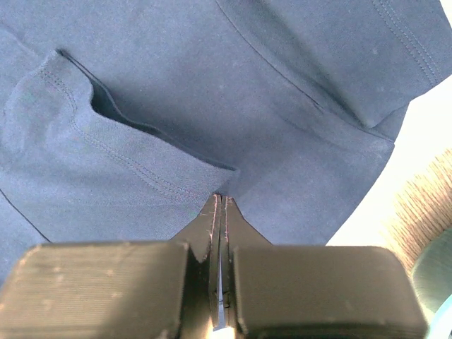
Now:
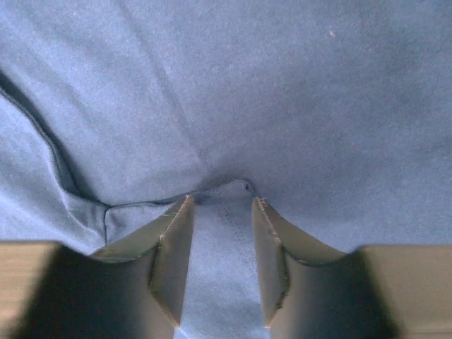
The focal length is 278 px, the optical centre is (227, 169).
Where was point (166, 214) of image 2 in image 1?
on the gripper
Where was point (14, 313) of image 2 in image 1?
on the gripper
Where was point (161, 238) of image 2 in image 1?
on the gripper
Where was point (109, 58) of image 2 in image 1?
out of view
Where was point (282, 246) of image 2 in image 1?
on the gripper
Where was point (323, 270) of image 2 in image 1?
on the gripper
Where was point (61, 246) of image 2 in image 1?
on the gripper
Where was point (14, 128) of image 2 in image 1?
out of view
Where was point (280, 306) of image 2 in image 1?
on the gripper
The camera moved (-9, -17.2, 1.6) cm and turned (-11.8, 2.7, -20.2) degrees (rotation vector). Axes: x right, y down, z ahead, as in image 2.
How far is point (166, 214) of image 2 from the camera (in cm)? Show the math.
Same point in image 1: it moves with the camera, so can't triangulate
Estimated depth ≈ 11.2 cm
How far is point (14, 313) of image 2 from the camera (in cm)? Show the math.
Same point in image 1: it moves with the camera, so can't triangulate
Estimated depth ≈ 3.0 cm
